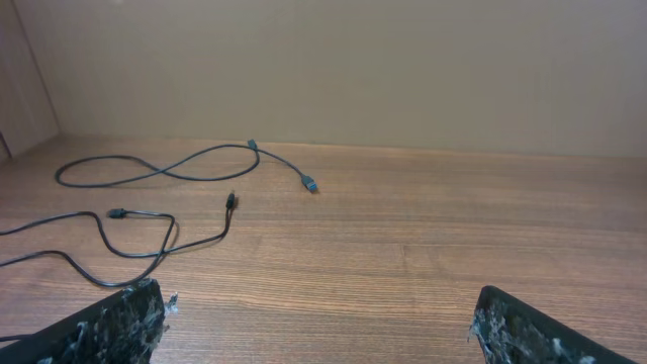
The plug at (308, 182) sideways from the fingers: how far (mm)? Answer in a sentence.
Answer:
The horizontal offset in the image from the tool tip to the plug at (308, 182) is 23 millimeters left.
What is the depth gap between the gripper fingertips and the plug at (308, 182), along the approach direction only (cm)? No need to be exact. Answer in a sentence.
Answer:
Measured along the approach axis, the fingertips are short of the plug at (308, 182) by 37 centimeters.
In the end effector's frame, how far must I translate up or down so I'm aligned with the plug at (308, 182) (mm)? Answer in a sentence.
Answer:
The TCP, moving up or down in the gripper frame to center on the plug at (308, 182), needs to go 142 millimeters down.
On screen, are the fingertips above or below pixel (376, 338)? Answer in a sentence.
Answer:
The fingertips appear above pixel (376, 338) in the image.
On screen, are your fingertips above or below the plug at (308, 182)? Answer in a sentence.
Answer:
In the picture, the fingertips are below the plug at (308, 182).
